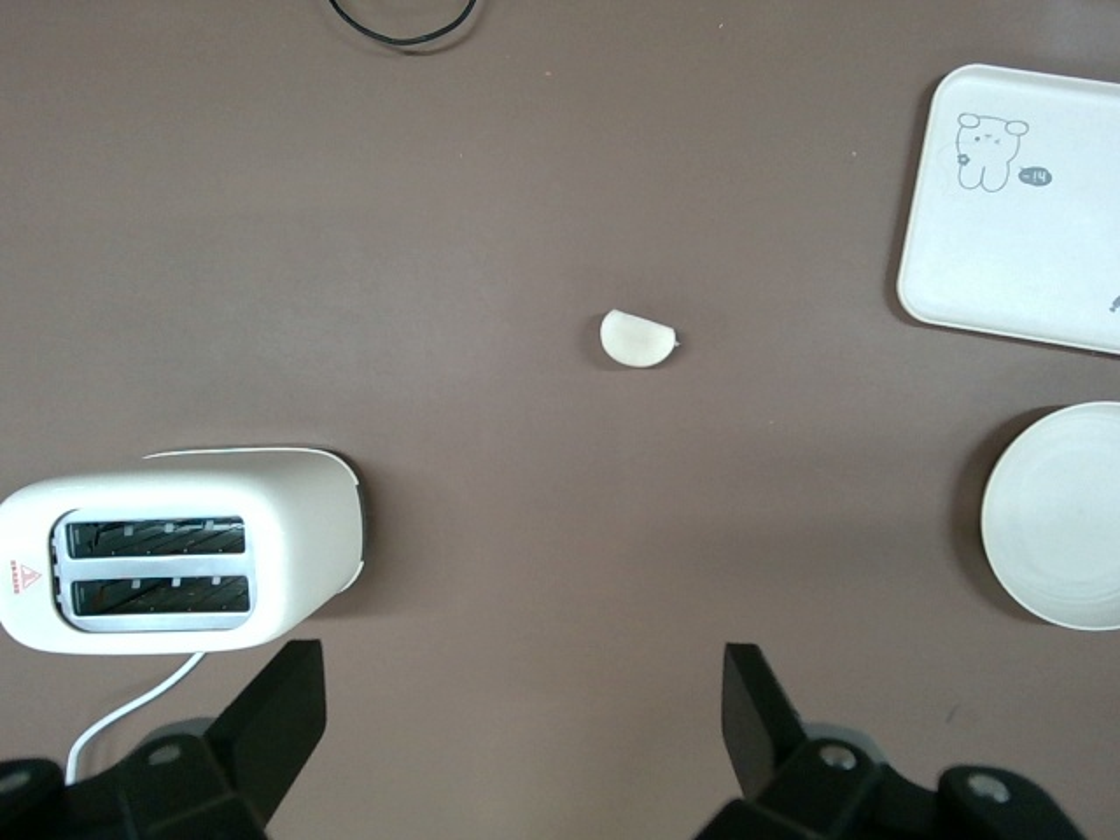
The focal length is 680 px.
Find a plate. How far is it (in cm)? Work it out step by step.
Position in the image: (1052, 497)
Edges: (1050, 415), (1050, 620)
Size in the image = 620 - 415 = 205 px
Real size ~ 18.1 cm
Distance = focal length * real size / size in the image = 680 * 18.1 / 205 = 60.0 cm
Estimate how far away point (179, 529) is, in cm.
50.0
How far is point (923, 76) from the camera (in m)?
0.579
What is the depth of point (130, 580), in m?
0.485
